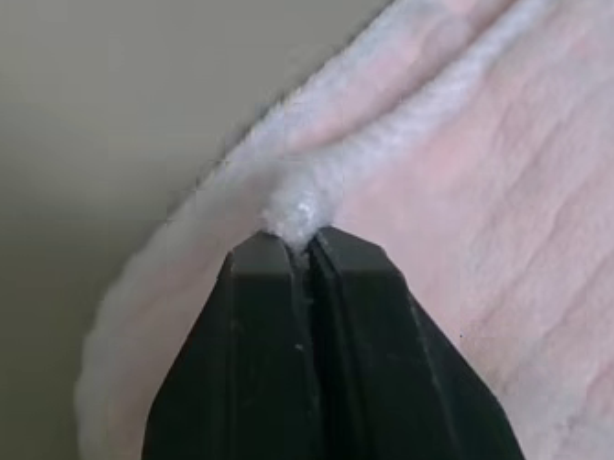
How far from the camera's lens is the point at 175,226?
0.148 metres

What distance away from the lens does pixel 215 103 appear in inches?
6.76

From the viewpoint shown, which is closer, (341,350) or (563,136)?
(341,350)

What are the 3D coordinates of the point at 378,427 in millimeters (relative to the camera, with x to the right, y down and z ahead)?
(6, 17, 63)

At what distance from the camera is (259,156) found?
0.527ft

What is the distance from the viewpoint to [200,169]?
0.523 feet

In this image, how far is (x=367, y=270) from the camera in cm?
7.9

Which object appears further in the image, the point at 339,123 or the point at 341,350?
the point at 339,123

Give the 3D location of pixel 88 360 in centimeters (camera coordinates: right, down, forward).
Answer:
(-3.9, 2.4, 12.9)

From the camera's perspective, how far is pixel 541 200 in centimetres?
16.6

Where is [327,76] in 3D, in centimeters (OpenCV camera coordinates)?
(0.5, -3.8, 17.9)

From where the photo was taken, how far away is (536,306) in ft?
0.489

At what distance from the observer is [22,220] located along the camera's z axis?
0.139 metres

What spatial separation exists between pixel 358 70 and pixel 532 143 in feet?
0.146

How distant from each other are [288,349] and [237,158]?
0.098 m

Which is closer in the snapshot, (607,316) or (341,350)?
(341,350)

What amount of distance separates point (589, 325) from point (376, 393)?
10.1 centimetres

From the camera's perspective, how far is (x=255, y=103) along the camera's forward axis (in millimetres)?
175

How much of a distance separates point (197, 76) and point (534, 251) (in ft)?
0.287

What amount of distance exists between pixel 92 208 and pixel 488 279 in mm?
81
